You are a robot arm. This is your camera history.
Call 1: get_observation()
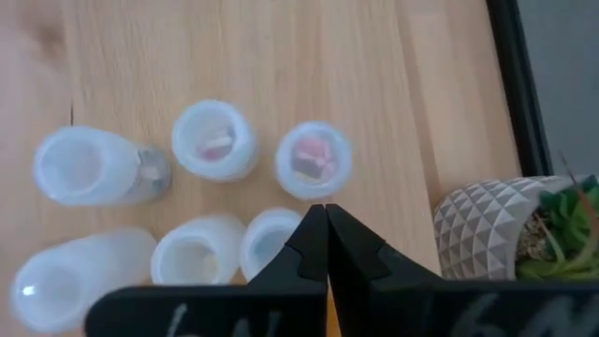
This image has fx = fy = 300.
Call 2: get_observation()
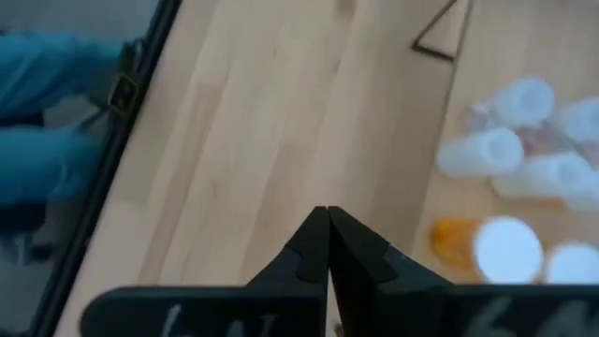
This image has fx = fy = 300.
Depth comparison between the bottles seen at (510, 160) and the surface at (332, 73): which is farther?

the surface at (332, 73)

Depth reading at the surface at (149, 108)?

about 40.2 centimeters

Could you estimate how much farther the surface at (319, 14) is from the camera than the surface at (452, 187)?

about 16.7 centimeters

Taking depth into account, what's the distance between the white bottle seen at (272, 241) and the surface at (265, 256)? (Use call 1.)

about 0.7 centimeters

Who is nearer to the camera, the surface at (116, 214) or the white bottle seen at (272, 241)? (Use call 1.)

the white bottle seen at (272, 241)

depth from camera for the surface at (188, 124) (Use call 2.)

about 40.2 centimeters

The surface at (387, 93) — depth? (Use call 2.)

about 42.6 centimeters

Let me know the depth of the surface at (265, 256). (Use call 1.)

about 12.2 centimeters

